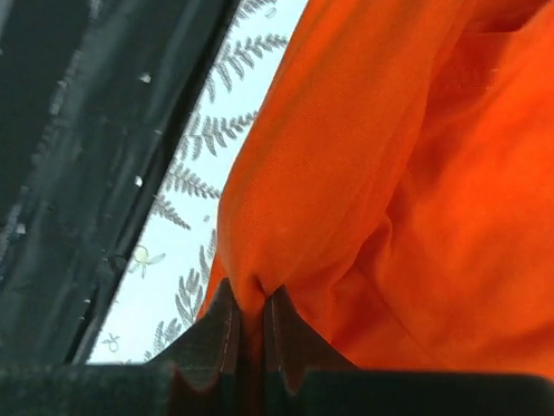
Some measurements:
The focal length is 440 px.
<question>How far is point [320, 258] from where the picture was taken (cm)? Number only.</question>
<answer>14.0</answer>
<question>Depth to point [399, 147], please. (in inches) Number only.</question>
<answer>6.1</answer>
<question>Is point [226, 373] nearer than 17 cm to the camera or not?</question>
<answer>yes</answer>
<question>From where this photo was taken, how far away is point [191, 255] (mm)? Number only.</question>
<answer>210</answer>
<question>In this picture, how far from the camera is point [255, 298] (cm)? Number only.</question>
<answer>11.5</answer>
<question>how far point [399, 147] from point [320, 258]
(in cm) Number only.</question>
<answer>4.9</answer>
